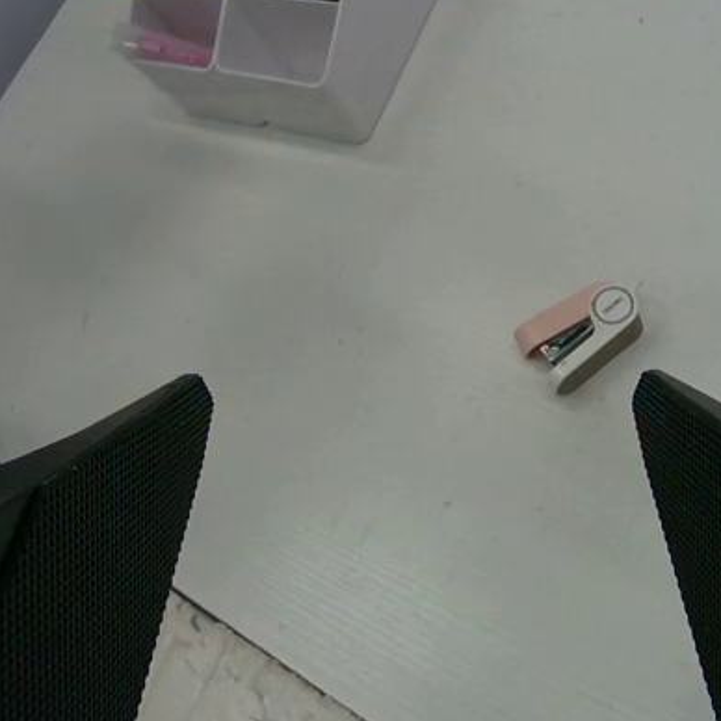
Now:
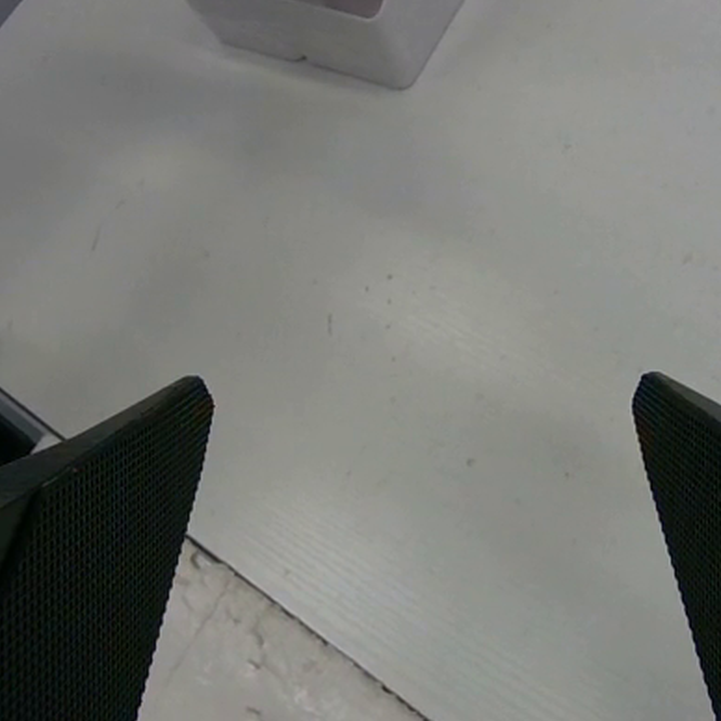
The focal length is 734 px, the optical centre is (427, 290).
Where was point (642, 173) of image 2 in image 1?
[591, 205]
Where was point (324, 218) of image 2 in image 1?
[295, 276]
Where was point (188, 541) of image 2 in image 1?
[187, 602]
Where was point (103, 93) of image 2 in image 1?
[83, 174]
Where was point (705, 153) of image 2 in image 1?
[650, 179]
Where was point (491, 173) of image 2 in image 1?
[448, 218]
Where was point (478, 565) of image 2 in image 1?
[461, 606]
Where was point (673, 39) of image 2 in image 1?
[612, 70]
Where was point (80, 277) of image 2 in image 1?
[73, 354]
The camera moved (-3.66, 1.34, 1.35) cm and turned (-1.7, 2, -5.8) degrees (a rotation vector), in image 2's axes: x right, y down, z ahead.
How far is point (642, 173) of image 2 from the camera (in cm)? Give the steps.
Same point in image 1: (591, 205)
Lens distortion: small
With the camera's turn undone = (591, 205) rotated by (1.7, -2, 5.8) degrees = (574, 199)
Disparity in x = 574 - 642 = -68 px
Pixels from centre = 574 - 427 = 147 px
Depth = (focal length * move right - pixels from centre * move ahead) / disparity = (734 * (-3.66) - 147 * 1.35) / (-68) = (-2686.44 - 198.45) / (-68) = -2884.89 / (-68) = 42.4 cm
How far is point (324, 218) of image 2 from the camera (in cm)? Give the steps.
Same point in image 1: (295, 276)
Lens distortion: small
With the camera's turn undone = (295, 276) rotated by (1.7, -2, 5.8) degrees = (271, 239)
Disparity in x = 271 - 324 = -53 px
Pixels from centre = 271 - 427 = -156 px
Depth = (focal length * move right - pixels from centre * move ahead) / disparity = (734 * (-3.66) - (-156) * 1.35) / (-53) = (-2686.44 - (-210.6)) / (-53) = -2475.84 / (-53) = 46.7 cm
